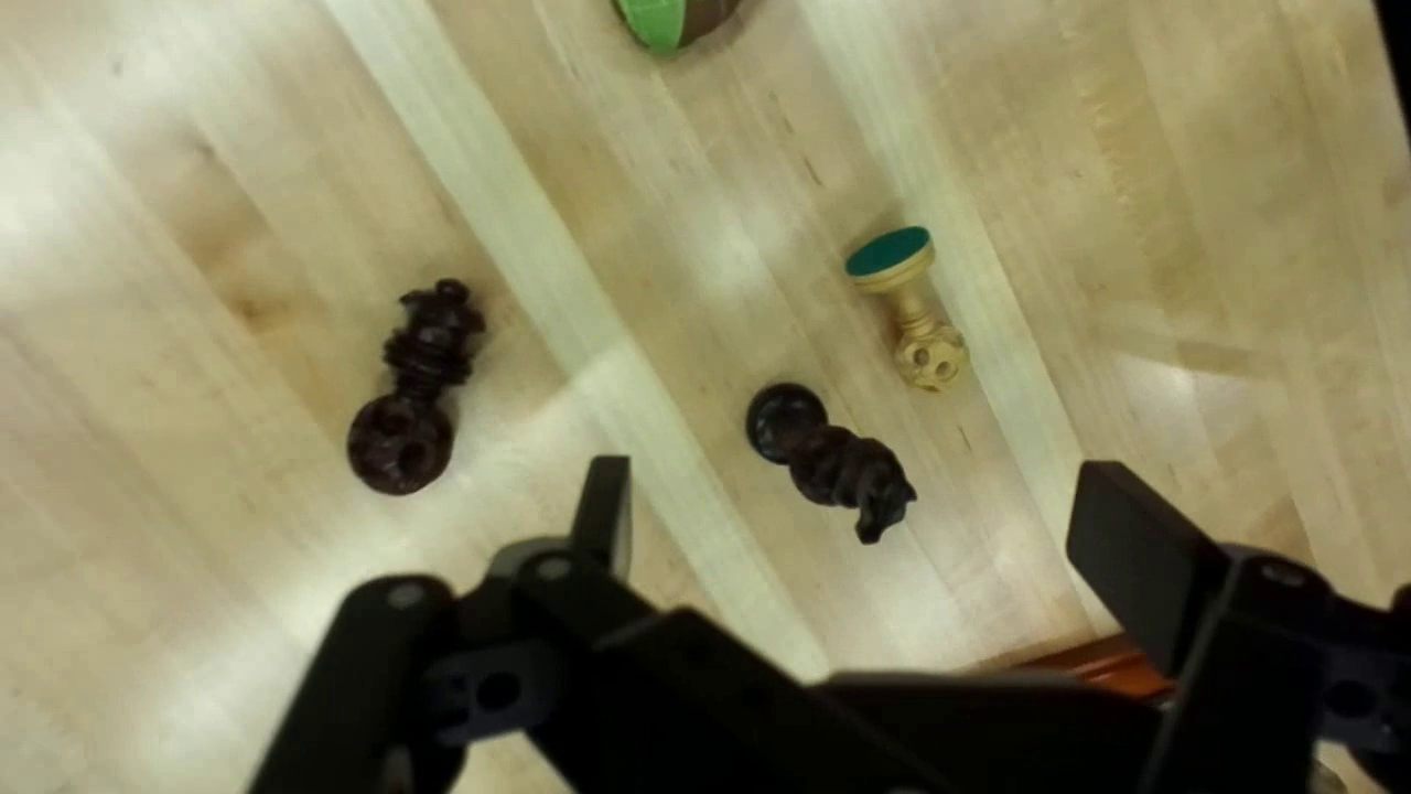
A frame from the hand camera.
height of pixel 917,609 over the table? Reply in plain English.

It's 0.0 inches up.

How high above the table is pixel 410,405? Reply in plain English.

Its height is 1.0 inches.

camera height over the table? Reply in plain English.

The camera is at 10.9 inches.

